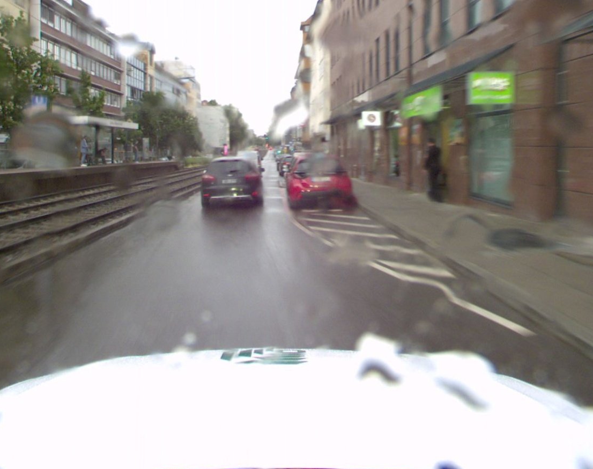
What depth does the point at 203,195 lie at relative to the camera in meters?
14.1

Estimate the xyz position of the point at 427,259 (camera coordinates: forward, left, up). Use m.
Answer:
(7.60, -1.80, -0.30)

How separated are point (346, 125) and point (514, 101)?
24.3m

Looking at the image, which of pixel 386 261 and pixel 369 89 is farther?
pixel 369 89

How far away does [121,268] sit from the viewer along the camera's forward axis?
723 cm

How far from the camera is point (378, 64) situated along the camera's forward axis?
2285 cm

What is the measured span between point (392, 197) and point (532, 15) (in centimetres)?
763

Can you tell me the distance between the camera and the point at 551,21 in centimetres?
887

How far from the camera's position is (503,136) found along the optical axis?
1179cm

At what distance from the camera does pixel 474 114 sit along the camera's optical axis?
12.1m

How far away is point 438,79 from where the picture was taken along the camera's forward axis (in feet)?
40.7

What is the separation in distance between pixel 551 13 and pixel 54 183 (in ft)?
71.5

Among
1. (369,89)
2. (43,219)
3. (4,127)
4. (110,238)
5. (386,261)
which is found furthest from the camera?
(4,127)

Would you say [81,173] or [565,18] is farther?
[81,173]

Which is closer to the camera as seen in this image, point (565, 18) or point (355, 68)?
point (565, 18)

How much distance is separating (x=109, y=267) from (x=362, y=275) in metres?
3.52

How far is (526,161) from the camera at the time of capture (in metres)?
9.60

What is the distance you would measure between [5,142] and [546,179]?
42432 millimetres

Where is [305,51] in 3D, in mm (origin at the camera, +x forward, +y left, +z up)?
(60649, -999, 21948)

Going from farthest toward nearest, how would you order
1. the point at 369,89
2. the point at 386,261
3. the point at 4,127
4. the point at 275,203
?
the point at 4,127 → the point at 369,89 → the point at 275,203 → the point at 386,261

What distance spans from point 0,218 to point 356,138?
19256 millimetres

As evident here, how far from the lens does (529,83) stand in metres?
9.42

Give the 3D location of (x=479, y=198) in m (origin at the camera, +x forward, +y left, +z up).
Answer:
(12.33, -4.15, 0.90)
